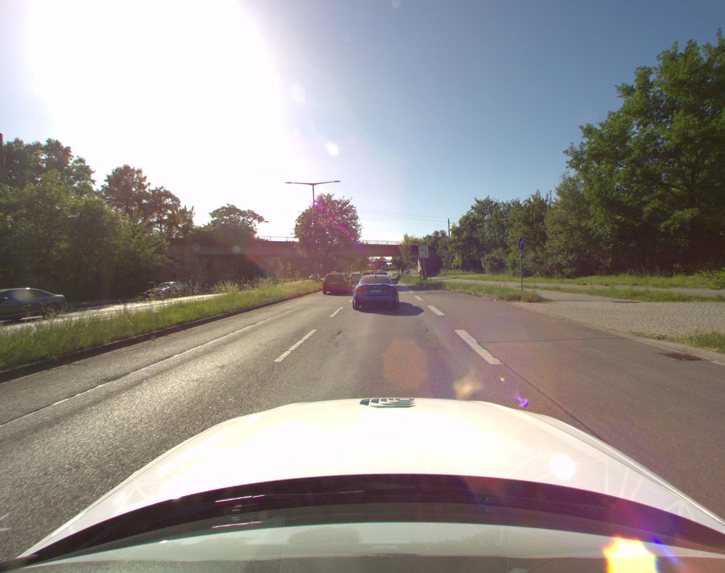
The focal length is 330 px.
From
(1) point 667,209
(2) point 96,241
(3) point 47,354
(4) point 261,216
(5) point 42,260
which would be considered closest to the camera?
(3) point 47,354

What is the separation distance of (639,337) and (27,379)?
1106cm

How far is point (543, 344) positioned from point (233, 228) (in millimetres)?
61447

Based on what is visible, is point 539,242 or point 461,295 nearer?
point 461,295

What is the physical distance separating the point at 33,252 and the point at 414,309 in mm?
29043

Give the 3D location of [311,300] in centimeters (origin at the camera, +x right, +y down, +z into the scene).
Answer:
(-289, 78, 1950)

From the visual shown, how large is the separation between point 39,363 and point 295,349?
412 centimetres

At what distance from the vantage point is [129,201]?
5992 cm

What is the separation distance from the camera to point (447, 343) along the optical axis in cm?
697

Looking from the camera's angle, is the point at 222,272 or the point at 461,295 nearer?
the point at 461,295

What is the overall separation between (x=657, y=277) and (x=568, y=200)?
23.7ft

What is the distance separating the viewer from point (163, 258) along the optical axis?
3559 cm

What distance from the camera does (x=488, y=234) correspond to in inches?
2332

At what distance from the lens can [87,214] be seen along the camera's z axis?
28963 mm

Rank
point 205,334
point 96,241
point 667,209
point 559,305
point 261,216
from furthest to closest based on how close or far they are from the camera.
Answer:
point 261,216
point 96,241
point 667,209
point 559,305
point 205,334

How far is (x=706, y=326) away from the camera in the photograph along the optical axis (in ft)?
23.1

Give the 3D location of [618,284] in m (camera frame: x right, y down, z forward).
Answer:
(13.64, -0.11, 16.94)

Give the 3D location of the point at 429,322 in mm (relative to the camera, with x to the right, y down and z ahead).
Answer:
(2014, 1059, 9908)

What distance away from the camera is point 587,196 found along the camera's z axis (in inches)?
733

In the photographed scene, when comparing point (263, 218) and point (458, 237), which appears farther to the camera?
point (263, 218)

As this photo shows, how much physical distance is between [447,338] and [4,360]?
7842 mm

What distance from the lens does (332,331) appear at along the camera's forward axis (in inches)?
351

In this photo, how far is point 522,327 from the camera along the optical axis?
28.1 feet
